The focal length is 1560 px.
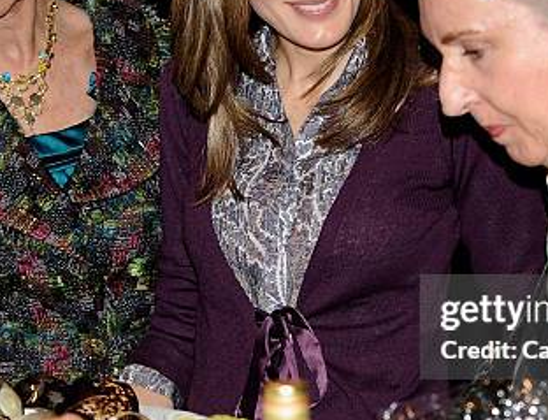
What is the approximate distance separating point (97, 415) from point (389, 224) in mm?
702

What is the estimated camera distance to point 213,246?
261cm

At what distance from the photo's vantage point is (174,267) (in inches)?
107

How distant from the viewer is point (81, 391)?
2.12 m

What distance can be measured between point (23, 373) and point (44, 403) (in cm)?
64

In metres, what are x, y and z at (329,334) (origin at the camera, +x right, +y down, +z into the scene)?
(0.09, 0.20, 2.56)

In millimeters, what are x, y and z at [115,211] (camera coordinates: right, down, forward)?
(-283, 3, 2790)

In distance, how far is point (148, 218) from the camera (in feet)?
9.20

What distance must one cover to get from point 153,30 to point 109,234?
42 centimetres

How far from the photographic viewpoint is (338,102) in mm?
2584

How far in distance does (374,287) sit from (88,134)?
0.63 metres

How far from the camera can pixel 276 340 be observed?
2.56 meters

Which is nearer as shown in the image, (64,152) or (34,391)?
(34,391)

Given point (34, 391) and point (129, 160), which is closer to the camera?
point (34, 391)

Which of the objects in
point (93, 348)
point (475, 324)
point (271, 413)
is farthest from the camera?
point (93, 348)

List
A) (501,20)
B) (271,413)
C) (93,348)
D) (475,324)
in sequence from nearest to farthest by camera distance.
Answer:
(271,413), (501,20), (475,324), (93,348)

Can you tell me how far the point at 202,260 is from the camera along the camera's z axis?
2628 mm

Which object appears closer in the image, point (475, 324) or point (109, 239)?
point (475, 324)

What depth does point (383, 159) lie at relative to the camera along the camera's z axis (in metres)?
2.56

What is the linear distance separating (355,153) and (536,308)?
1.93 ft

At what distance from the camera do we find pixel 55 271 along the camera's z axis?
277cm

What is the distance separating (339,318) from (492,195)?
0.32 meters

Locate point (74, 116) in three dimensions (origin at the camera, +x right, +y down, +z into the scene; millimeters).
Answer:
(-369, -173, 2902)
